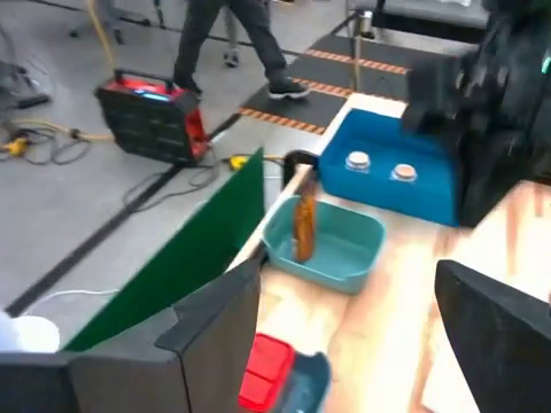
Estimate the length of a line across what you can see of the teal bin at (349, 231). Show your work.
Physical size ≈ 11.4 cm
Opposite edges: (308, 279), (335, 205)
Size in pixels = sqrt((335 - 308)^2 + (279 - 205)^2) = 79 px
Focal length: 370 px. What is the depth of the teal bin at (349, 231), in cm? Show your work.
Depth = focal length * physical size / size in pixels = 370 * 11.4 / 79 = 53.4 cm
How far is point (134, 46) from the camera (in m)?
3.263
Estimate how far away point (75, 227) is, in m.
1.726
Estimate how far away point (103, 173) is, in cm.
201.3
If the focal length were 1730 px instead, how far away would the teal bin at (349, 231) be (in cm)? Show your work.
Depth = focal length * physical size / size in pixels = 1730 * 11.4 / 79 = 249.6 cm
